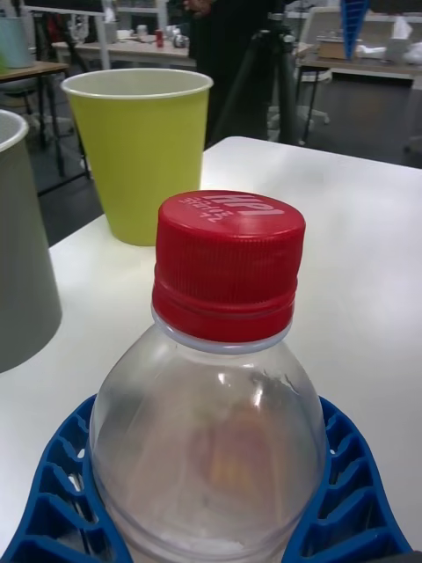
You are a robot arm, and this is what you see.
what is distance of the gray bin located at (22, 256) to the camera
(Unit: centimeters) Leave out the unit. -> 33.3
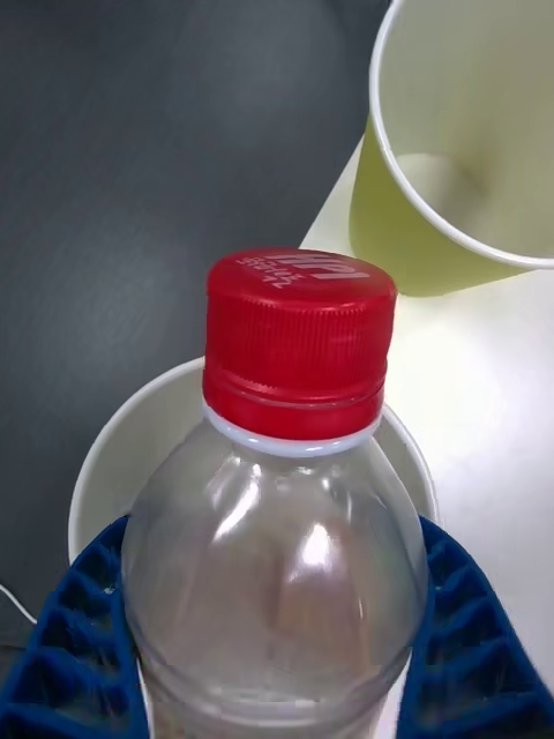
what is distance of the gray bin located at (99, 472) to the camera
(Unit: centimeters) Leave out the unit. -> 26.1
